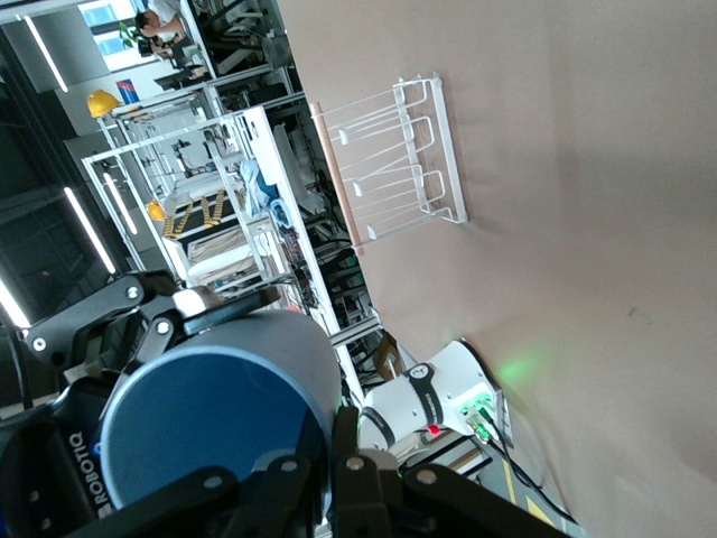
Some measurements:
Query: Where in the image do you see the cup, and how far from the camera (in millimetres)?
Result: 214,416, 196mm
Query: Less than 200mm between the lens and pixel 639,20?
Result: No
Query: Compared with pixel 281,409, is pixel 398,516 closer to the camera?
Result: Yes
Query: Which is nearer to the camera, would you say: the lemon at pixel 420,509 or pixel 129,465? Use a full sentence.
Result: The camera can't see the lemon from here.
